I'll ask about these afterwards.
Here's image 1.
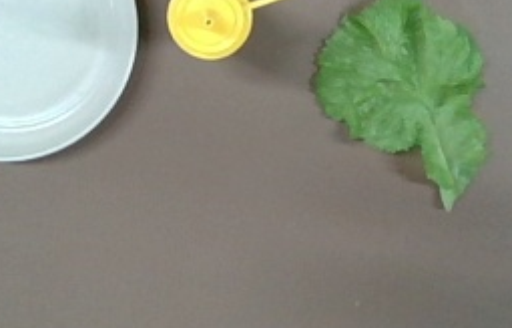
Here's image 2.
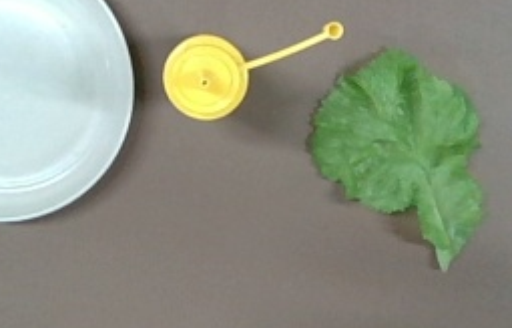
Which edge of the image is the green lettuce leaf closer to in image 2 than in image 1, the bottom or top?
Bottom.
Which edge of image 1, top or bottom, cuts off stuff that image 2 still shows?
Top.
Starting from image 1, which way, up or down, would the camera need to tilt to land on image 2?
Up.
